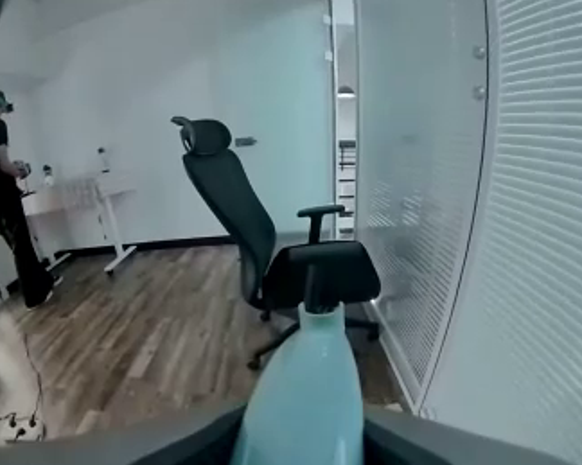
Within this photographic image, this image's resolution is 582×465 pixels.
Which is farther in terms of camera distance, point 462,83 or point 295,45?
point 295,45

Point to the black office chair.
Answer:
[291, 268]

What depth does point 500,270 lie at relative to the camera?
529 mm

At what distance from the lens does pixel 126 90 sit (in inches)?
93.18

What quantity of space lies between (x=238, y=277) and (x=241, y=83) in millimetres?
1787

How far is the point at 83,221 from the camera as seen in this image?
2.742 meters

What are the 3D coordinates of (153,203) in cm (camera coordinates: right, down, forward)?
(-144.9, -32.6, 270.8)

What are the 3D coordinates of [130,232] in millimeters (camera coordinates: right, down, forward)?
(-1793, -34, 2788)

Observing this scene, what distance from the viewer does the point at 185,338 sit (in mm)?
1458

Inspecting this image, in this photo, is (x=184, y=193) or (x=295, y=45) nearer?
(x=295, y=45)

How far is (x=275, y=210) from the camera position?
2761 mm

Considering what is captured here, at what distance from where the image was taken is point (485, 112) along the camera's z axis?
0.539m

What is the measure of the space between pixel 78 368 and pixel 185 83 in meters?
2.490

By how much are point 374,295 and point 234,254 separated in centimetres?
191.4

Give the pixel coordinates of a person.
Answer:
(2, 185)

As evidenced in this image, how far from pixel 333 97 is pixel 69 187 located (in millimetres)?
2536

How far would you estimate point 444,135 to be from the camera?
2.417ft

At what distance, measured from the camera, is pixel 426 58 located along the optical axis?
0.777m
